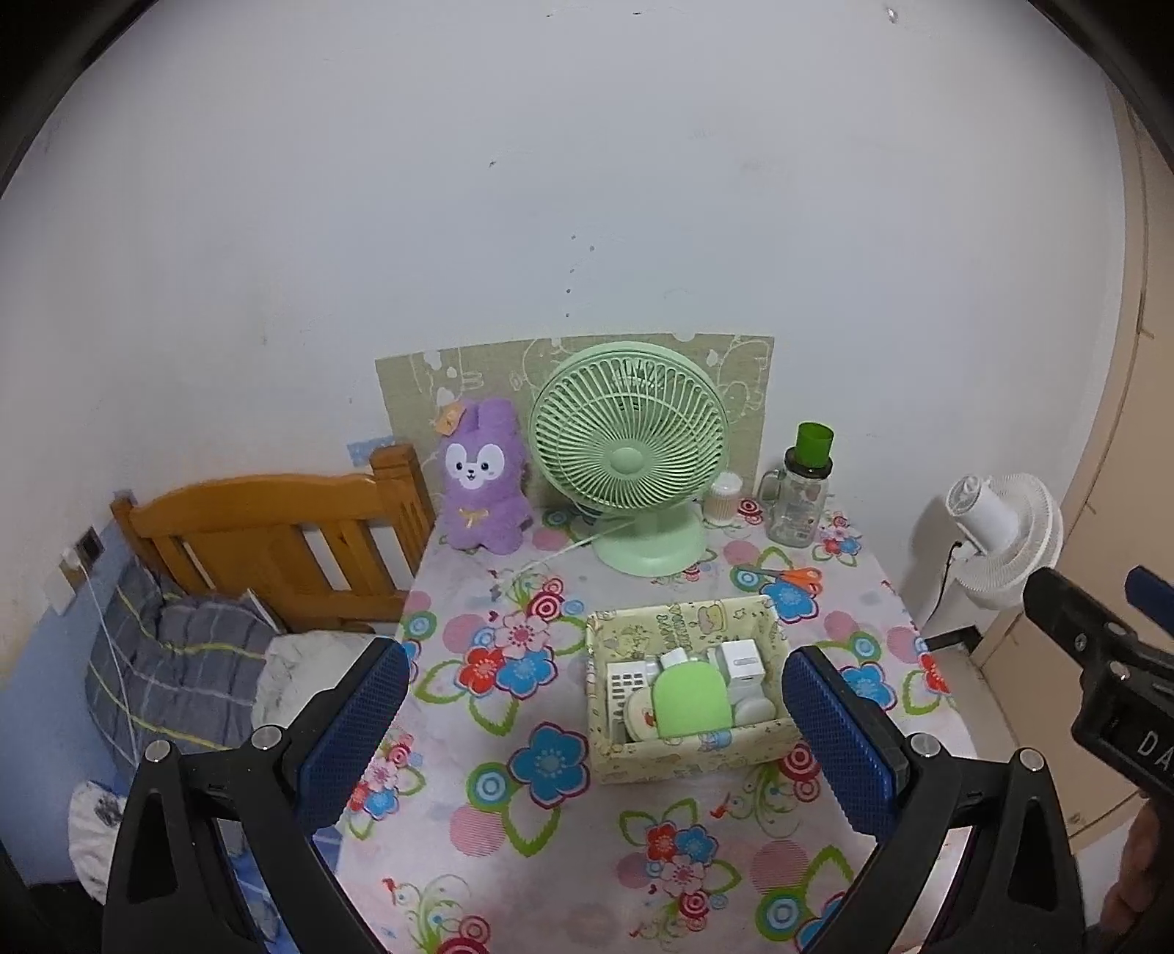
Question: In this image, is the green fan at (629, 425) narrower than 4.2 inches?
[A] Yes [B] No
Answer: B

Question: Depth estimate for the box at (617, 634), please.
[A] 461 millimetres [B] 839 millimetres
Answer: A

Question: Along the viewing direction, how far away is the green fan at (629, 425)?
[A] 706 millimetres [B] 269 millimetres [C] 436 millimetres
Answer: C

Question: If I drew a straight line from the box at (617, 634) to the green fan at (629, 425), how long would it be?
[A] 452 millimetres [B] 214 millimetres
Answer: B

